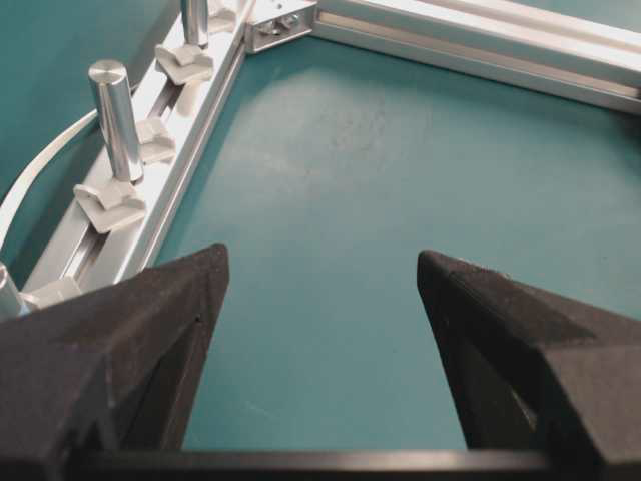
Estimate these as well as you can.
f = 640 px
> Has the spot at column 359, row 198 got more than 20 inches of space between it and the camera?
no
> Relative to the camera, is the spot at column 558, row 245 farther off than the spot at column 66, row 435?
yes
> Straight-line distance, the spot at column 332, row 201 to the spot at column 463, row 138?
3.2 inches
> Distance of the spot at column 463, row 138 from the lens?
12.4 inches
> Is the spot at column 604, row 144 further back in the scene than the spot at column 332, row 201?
yes
